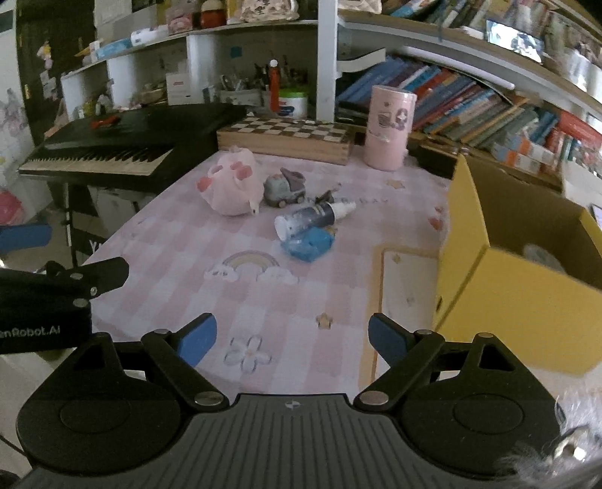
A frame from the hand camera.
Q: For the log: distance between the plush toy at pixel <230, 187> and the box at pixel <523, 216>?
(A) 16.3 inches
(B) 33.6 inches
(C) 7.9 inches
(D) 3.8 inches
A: A
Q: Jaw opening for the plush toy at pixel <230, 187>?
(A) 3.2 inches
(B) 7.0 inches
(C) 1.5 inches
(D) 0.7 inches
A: A
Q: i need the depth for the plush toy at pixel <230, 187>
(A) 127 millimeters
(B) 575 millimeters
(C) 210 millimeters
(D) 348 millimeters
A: D
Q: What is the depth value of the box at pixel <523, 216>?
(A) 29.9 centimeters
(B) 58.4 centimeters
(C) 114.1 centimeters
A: A
